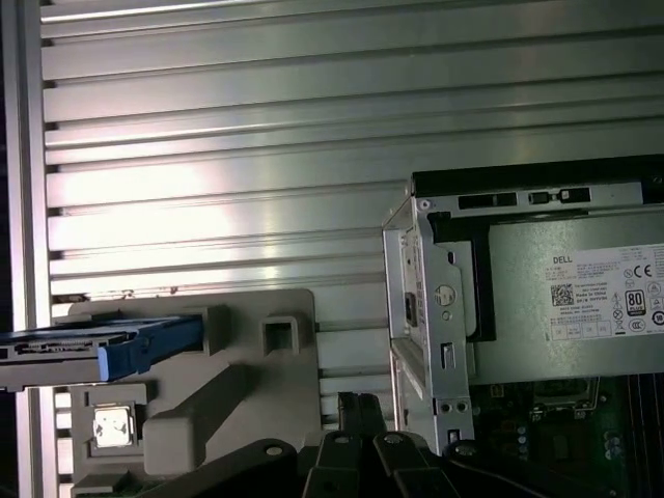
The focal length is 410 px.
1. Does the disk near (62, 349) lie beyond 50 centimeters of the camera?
no
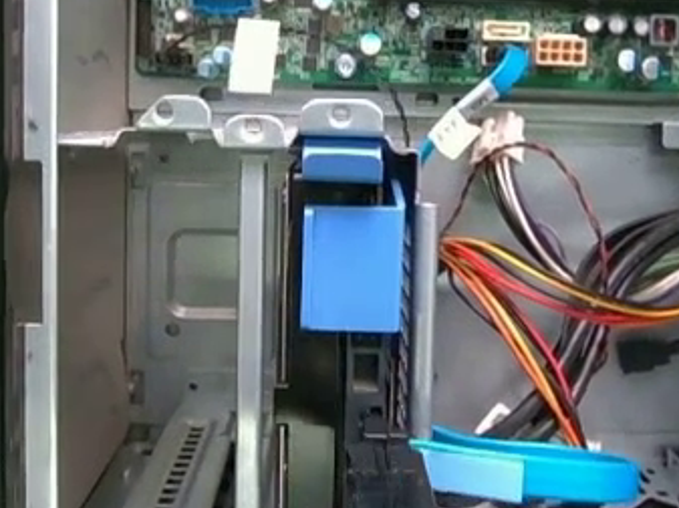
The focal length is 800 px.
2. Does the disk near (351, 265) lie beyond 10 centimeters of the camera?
yes
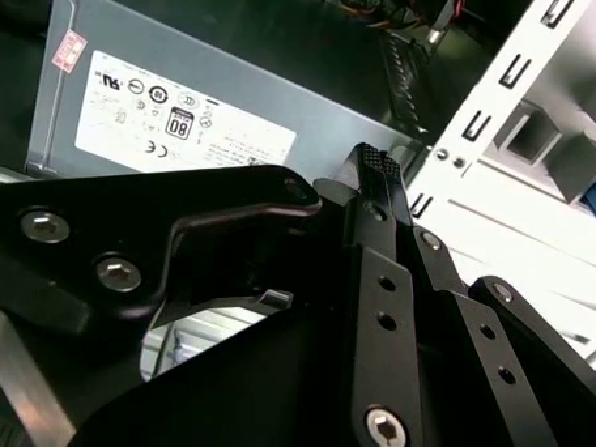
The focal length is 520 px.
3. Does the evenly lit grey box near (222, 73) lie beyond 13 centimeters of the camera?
yes
